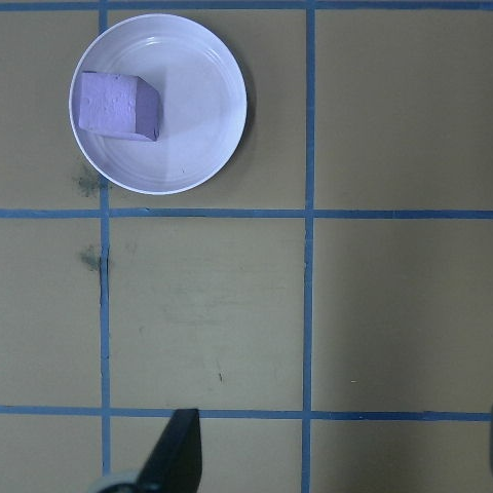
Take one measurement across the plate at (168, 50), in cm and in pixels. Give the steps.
Physical size ≈ 19.7 cm
Opposite edges: (69, 104), (245, 104)
Size in pixels = 245 - 69 = 176 px
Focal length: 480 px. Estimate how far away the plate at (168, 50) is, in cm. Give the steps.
Distance = focal length × physical size / size in pixels = 480 × 19.7 / 176 = 53.7 cm
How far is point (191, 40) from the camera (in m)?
0.538
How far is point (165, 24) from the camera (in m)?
0.530
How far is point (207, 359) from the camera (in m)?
0.561
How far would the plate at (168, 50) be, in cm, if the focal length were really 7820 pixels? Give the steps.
Distance = focal length × physical size / size in pixels = 7820 × 19.7 / 176 = 875.3 cm
